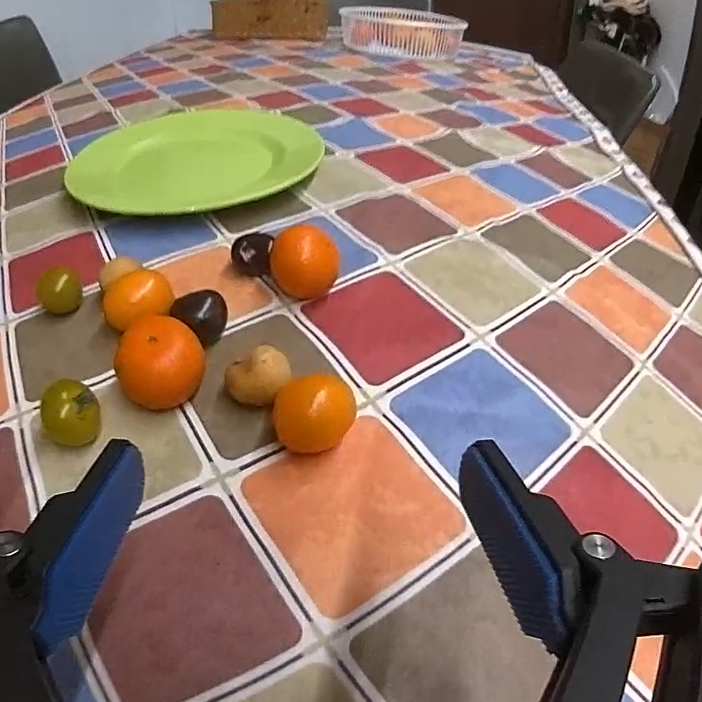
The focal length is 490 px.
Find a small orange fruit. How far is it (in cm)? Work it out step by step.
Pixel: (314, 408)
Opposite edges: (272, 414), (355, 414)
Apparent span = 355 - 272 = 83 px
Physical span ~ 3.3 cm
Depth = focal length * physical span / apparent span = 490 * 3.3 / 83 = 19.5 cm
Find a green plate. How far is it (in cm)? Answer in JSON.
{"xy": [199, 161], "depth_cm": 41.0}
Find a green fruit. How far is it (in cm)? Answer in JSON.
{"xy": [67, 408], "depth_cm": 18.4}
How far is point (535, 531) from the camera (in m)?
0.079
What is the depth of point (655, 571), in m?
0.063
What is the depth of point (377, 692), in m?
0.122
